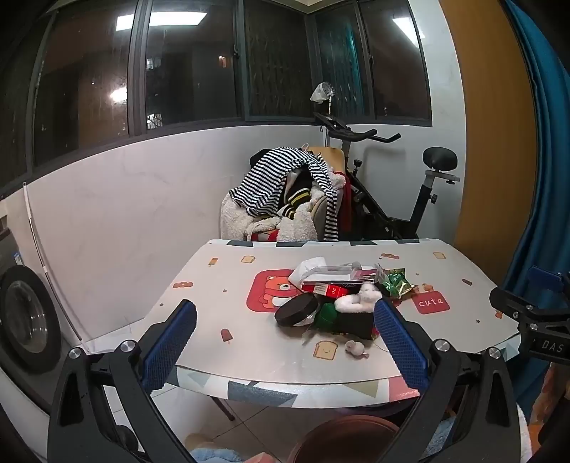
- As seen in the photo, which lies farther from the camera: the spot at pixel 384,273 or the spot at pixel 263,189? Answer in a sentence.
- Measured from the camera, the farther of the spot at pixel 384,273 and the spot at pixel 263,189 is the spot at pixel 263,189.
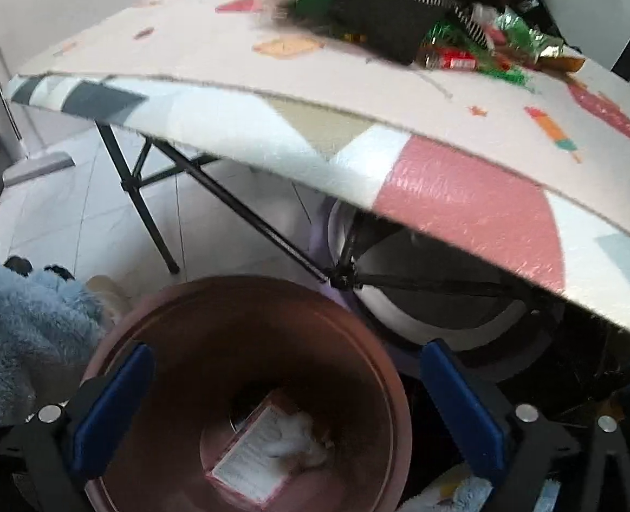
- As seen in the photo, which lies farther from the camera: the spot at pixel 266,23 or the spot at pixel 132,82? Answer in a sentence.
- Measured from the camera, the farther of the spot at pixel 266,23 and the spot at pixel 132,82 is the spot at pixel 266,23.
